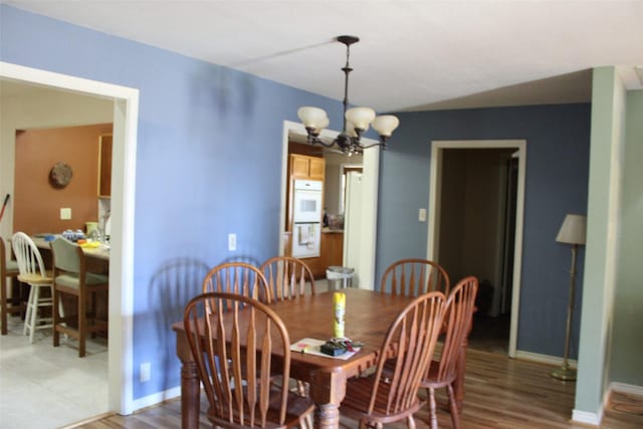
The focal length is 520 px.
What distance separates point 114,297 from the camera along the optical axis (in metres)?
3.08

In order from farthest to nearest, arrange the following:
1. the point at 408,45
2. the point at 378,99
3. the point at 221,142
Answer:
the point at 378,99 > the point at 221,142 > the point at 408,45

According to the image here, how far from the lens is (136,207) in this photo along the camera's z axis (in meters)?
3.07

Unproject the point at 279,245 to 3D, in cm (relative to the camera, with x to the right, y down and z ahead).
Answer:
(-33, 25, 412)

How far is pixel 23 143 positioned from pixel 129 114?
3.46m

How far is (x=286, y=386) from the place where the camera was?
1981mm

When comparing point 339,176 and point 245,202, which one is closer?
point 245,202

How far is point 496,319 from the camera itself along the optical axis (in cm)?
602

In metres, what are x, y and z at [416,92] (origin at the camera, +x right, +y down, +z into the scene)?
(0.77, -0.99, 4.22)

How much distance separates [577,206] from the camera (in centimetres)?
443

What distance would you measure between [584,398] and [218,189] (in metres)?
2.73

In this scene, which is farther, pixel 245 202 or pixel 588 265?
pixel 245 202

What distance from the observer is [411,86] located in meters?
4.00

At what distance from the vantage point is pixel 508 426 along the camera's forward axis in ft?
10.3

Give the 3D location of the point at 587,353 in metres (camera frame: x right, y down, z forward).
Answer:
(1.66, 0.87, 3.25)

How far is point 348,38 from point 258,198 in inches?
60.7

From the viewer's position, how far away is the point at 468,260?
6.62 m

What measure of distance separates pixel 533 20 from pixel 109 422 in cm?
312

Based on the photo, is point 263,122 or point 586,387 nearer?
point 586,387

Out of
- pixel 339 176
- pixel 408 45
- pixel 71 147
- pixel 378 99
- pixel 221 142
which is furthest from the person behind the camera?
pixel 339 176

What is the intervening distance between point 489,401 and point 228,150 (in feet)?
8.19

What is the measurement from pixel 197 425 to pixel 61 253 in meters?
2.54

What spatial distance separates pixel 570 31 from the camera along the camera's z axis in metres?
2.60
